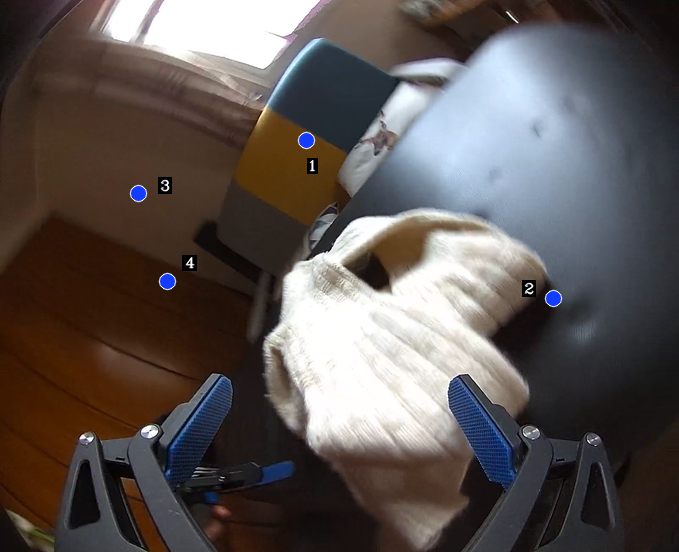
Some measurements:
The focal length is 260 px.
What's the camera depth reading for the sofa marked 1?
35.8 inches
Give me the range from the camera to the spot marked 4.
55.8 inches
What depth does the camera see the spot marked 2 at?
5.5 inches
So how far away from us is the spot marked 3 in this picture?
44.0 inches
